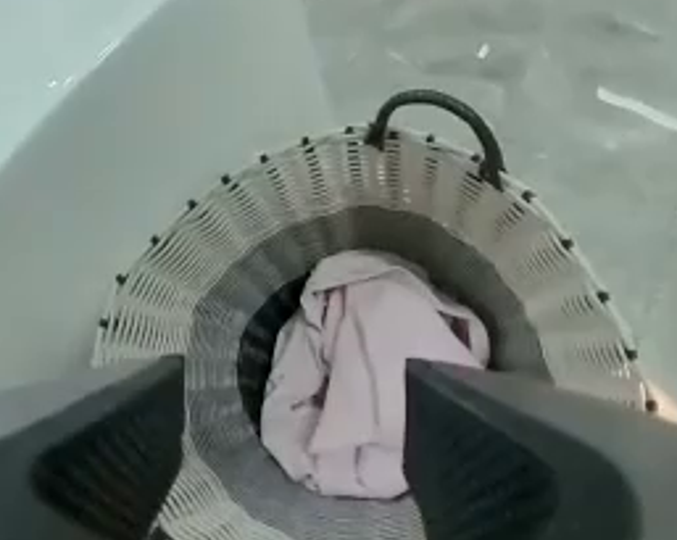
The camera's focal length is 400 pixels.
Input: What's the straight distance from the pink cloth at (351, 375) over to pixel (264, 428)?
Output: The pink cloth at (351, 375) and pixel (264, 428) sit about 0.14 m from each other.
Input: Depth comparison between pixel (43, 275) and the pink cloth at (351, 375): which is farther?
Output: Comparing pixel (43, 275) with the pink cloth at (351, 375), the object at greater depth is the pink cloth at (351, 375).
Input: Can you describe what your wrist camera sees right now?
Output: I'm looking down into a round woven basket with a crumpled pale pink cloth inside it. The basket has a dark curved handle on its far rim and stands on a pale, shiny surface beside a smooth whitish one. My two dark gripper fingers reach in from the bottom corners of the view.
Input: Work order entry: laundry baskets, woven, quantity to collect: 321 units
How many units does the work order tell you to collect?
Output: The work order says to collect 321 units.
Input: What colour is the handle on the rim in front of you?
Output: Dark grey or black
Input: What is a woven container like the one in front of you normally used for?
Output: Holding laundry or household items
